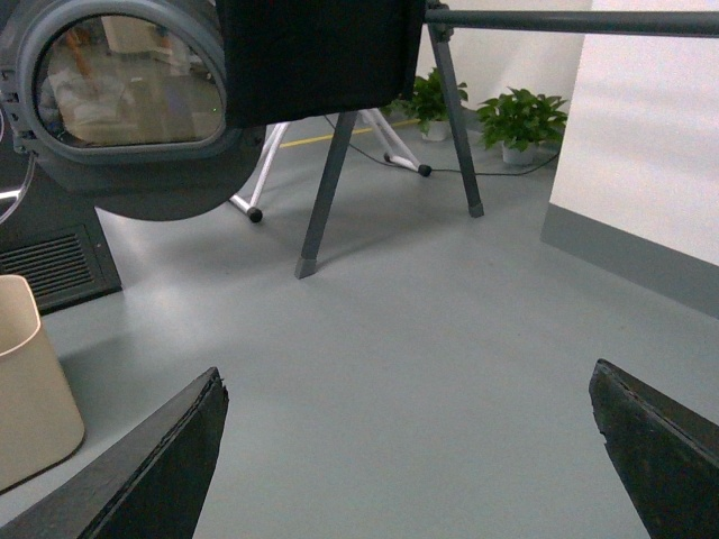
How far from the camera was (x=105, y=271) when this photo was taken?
1.133 meters

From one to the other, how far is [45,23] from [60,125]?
0.574ft

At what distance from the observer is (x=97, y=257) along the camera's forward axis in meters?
1.115

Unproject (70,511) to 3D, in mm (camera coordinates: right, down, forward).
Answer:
(-40, 33, 62)

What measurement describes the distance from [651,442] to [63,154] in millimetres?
1046

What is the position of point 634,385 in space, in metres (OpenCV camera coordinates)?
(0.053, 0.022, 0.087)

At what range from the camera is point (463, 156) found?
134.0cm

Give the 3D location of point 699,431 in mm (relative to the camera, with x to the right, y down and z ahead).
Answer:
(58, 27, 76)

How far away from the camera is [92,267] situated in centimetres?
111.4

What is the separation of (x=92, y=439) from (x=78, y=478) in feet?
2.927

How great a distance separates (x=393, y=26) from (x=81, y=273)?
946 millimetres

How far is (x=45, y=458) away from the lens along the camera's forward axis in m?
0.733

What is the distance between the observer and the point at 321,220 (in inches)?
44.49

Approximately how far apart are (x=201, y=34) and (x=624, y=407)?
91.7 centimetres

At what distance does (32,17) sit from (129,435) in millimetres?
993

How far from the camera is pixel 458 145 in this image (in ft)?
4.327

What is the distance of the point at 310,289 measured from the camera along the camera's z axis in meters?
1.130

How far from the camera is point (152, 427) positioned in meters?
0.081
